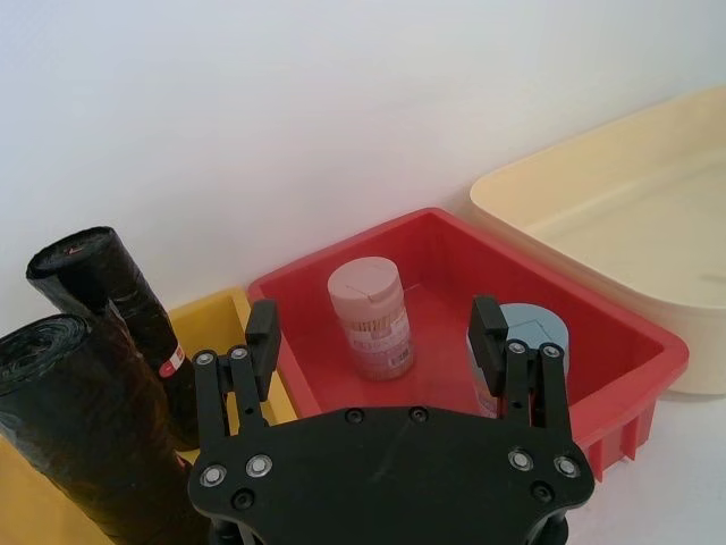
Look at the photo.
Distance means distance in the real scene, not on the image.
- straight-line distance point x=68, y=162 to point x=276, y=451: 0.265 m.
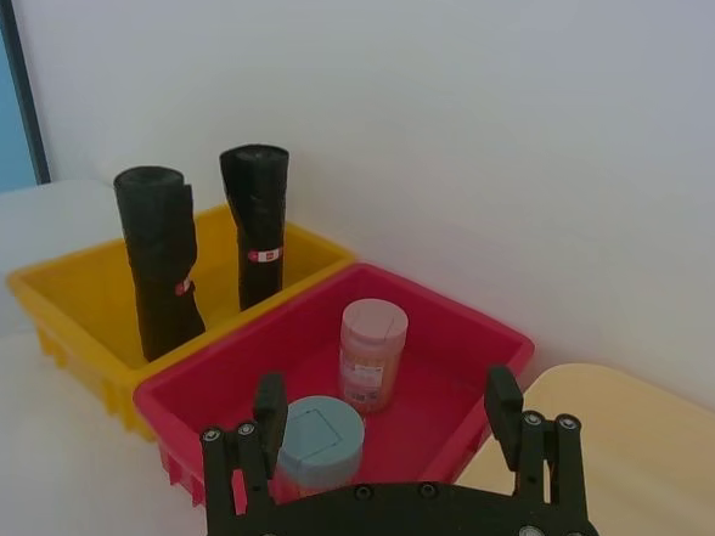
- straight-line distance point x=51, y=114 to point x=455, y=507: 0.849 m.
